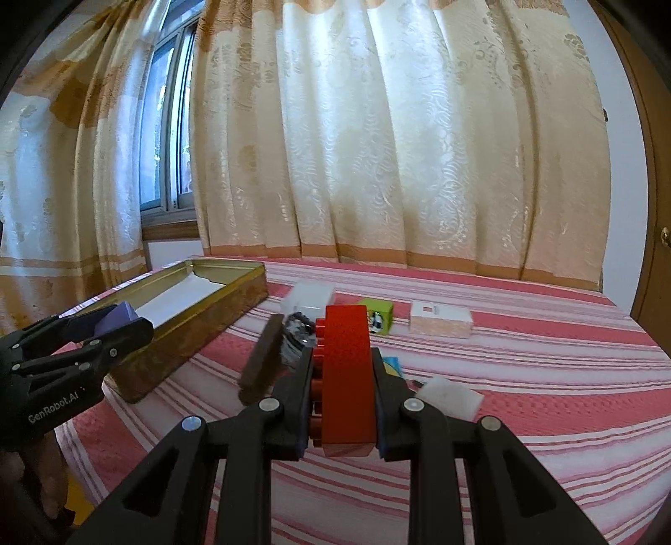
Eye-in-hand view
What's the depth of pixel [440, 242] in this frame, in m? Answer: 0.501 m
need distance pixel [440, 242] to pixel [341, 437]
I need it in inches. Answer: 19.6 in
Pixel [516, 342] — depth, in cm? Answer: 25.9 cm
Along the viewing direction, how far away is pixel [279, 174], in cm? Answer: 53.6 cm
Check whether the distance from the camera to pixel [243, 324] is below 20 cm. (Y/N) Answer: N
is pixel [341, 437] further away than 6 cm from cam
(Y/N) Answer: Y
